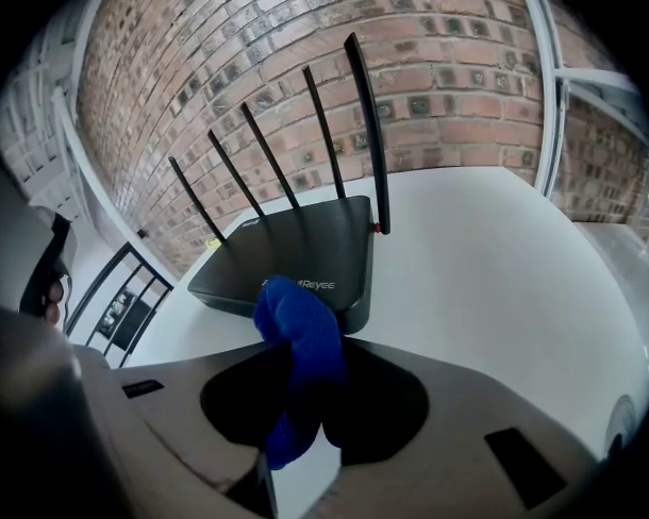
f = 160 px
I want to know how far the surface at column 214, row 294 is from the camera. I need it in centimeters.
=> About 16.5 cm.
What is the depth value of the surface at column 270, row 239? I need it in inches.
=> About 8.2 in.
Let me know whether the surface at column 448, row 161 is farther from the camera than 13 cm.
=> Yes.
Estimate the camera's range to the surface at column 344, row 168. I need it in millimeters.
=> About 391 mm.
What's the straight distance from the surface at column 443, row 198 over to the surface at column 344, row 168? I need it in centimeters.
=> About 25.9 cm.
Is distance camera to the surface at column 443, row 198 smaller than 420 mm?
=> Yes.
